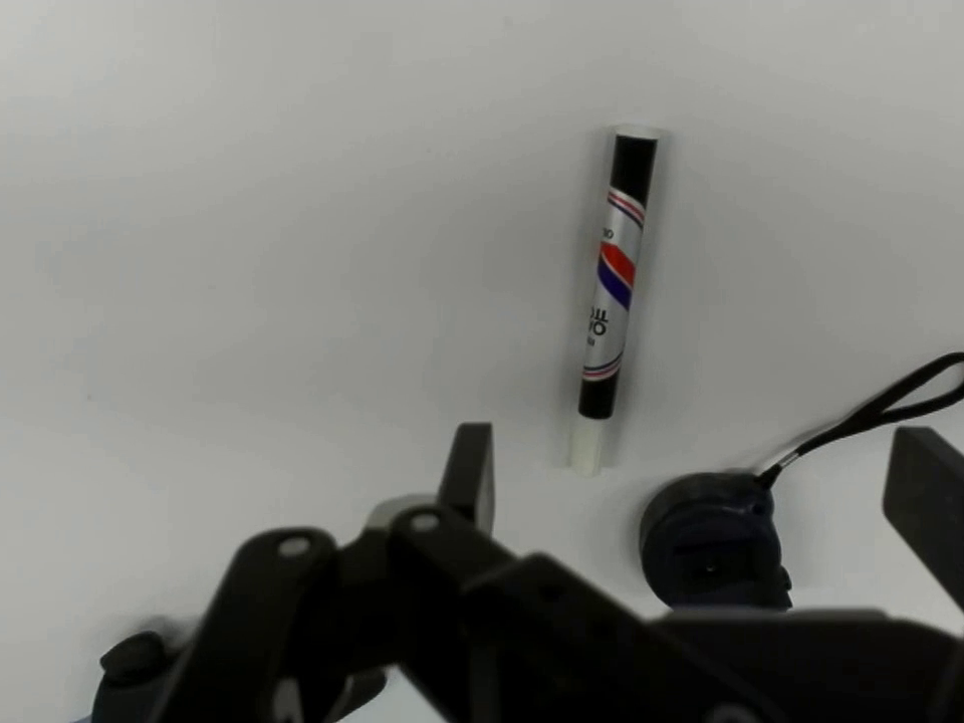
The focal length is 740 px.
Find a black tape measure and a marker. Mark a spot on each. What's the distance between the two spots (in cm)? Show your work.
Black tape measure: at (711, 537), depth ~ 31.3 cm
Marker: at (613, 300), depth ~ 29.1 cm
Offset in the image plane ~ 10.8 cm
Depth offset = 31.3 - 29.1 = 2.2 cm
Total distance = sqrt(offset in the image plane**2 + depth offset**2) = sqrt(10.8**2 + 2.2**2) = 11.0 cm
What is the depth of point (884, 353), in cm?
31.5
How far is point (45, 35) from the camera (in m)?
0.272
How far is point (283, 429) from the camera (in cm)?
33.0
